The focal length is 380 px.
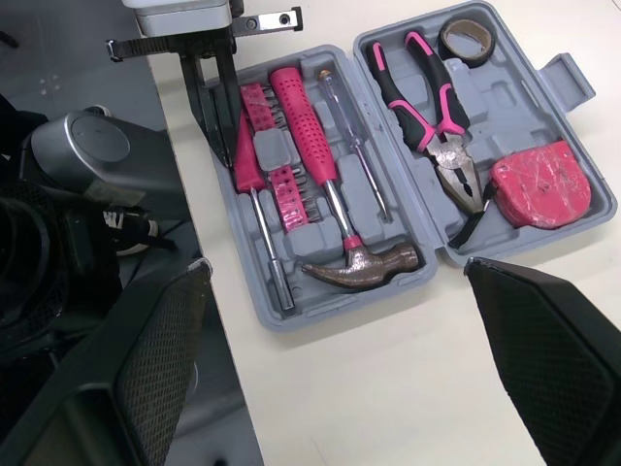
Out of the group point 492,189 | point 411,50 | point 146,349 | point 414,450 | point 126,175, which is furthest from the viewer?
point 126,175

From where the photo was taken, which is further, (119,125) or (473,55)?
(119,125)

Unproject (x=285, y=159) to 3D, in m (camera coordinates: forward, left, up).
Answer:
(0.267, 0.018, 0.053)

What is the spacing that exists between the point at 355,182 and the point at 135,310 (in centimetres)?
21.1

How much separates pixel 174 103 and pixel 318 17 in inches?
5.70

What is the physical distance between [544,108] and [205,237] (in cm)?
26.2

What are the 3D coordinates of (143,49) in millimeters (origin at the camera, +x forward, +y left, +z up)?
(229, 103, 113)

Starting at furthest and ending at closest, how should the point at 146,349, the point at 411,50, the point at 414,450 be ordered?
the point at 411,50 → the point at 414,450 → the point at 146,349

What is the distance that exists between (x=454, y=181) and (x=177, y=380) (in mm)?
231

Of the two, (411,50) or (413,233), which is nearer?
(413,233)

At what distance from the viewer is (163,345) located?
2.79 inches

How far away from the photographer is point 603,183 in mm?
248

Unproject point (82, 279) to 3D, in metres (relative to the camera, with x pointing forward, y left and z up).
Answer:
(0.289, 0.176, -0.034)

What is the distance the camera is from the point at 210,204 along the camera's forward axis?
281 mm

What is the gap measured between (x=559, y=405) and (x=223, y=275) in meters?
0.223

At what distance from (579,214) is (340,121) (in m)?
0.173

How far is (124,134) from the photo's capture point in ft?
1.304

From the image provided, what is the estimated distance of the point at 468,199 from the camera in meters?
0.255

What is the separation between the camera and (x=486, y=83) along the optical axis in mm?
286

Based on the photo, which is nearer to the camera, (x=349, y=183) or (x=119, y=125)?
(x=349, y=183)

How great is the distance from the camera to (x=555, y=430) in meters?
0.067

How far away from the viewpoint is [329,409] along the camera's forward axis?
0.234 metres

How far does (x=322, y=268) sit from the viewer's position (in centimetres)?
24.6
